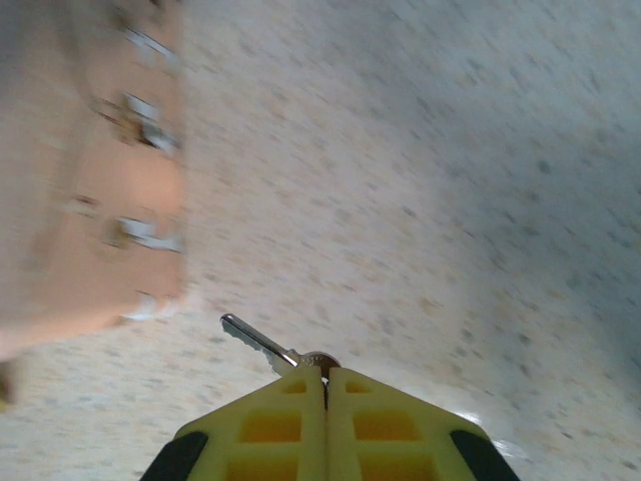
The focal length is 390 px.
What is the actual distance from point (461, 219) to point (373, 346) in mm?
57

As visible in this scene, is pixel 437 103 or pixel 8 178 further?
pixel 437 103

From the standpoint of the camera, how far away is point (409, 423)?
7.0 centimetres

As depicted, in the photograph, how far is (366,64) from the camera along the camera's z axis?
6.05 inches

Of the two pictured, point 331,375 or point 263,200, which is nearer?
point 331,375

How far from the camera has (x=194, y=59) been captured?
0.187 metres

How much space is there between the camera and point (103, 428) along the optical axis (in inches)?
8.12

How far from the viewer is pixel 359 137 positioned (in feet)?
0.507

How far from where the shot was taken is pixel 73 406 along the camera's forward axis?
0.215 metres

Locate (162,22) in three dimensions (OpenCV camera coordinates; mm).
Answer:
(-73, -102, 179)

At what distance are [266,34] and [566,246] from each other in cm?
14.6

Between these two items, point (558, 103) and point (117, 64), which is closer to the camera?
point (558, 103)

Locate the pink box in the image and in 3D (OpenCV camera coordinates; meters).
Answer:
(81, 170), at (-0.086, -0.026, 0.139)

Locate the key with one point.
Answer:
(262, 344)

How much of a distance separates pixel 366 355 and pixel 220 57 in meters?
0.147

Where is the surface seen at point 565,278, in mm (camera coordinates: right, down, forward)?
(79, 11, 127)

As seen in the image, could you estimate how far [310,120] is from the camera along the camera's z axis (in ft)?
0.533

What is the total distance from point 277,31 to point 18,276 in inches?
5.34

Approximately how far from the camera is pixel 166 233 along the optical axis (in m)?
0.180
